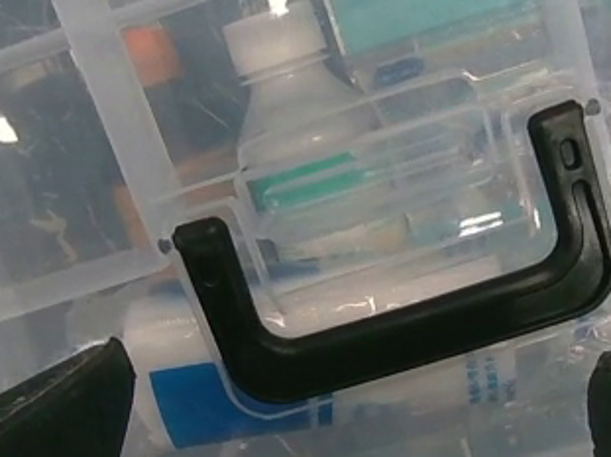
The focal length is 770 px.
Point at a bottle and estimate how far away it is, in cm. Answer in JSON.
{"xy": [321, 195], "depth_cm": 14.6}
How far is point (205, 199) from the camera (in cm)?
14.7
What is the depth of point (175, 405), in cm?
16.1
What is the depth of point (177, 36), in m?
0.138
